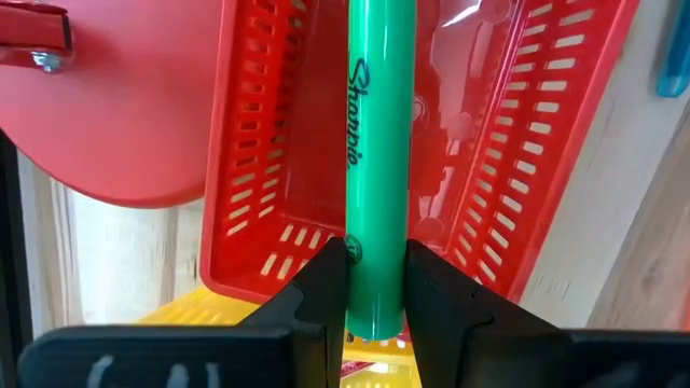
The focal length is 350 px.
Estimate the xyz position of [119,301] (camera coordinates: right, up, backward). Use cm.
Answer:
(-13.7, -6.3, -20.8)

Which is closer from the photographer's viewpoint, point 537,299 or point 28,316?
point 537,299

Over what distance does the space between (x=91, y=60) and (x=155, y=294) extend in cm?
12.9

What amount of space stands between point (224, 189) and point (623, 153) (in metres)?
0.168

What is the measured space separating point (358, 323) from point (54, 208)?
19.9 centimetres

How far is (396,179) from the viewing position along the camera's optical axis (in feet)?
0.277

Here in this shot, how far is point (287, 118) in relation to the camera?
0.158 m

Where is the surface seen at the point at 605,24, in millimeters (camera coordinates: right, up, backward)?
(70, 47, -94)

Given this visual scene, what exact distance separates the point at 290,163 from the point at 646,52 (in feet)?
0.517

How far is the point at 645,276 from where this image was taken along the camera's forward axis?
0.165 metres

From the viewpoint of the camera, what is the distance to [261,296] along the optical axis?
128 millimetres

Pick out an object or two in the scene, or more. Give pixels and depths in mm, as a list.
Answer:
- green marker [380,140]: 82 mm

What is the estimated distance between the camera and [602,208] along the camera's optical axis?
159mm

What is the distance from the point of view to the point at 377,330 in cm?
9.1

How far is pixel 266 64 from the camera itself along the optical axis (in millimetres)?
129

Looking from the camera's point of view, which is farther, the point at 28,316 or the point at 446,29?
the point at 28,316

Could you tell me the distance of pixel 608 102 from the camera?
0.147 metres

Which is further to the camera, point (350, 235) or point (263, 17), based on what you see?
point (263, 17)
